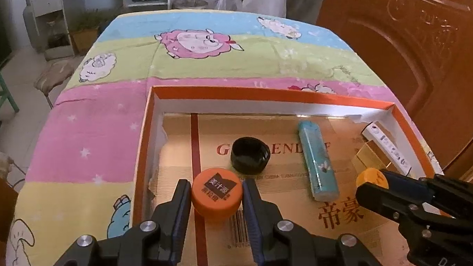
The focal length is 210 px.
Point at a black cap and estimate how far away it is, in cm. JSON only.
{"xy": [251, 154], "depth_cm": 16.4}
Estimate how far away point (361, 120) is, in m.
0.221
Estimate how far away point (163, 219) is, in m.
0.087
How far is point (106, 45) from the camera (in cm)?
28.8
